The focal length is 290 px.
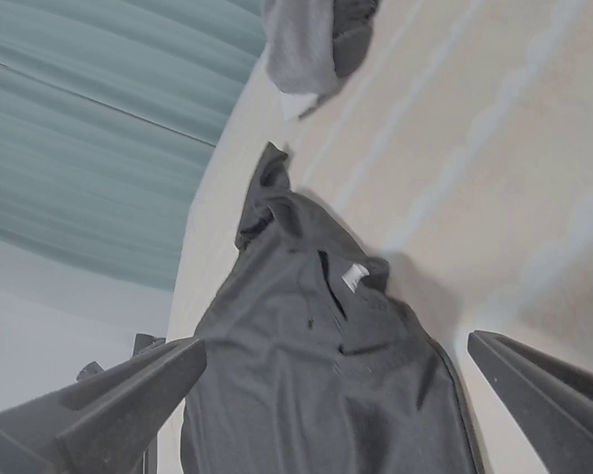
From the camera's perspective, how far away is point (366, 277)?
15.5cm

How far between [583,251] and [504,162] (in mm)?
59

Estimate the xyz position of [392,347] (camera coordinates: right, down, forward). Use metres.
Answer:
(0.045, 0.054, 0.131)

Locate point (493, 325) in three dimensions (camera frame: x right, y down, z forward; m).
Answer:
(0.086, 0.042, 0.109)

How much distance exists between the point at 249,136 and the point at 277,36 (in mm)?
408

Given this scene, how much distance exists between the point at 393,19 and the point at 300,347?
329 mm

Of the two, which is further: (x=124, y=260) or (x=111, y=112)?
(x=124, y=260)

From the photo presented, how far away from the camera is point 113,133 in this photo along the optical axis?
152.7 centimetres

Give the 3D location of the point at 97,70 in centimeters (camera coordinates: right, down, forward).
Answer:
(-111.2, -85.4, 124.4)

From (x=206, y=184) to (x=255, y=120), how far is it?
602 mm

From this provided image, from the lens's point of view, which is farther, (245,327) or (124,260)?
(124,260)

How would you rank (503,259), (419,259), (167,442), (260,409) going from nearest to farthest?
(503,259) → (419,259) → (260,409) → (167,442)

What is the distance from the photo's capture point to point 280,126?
0.458 metres

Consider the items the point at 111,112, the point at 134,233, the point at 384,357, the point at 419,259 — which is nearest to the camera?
the point at 384,357

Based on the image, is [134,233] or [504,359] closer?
[504,359]

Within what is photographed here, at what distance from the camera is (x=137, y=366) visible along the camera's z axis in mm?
73

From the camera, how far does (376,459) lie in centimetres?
13.8

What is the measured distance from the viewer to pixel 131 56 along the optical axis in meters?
1.234

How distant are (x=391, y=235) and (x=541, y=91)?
122 mm

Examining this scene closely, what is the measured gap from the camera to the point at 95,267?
237.3 centimetres

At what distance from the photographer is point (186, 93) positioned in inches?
56.45

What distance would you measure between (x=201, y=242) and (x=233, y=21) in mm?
1124

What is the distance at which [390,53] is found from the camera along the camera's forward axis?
0.227 metres
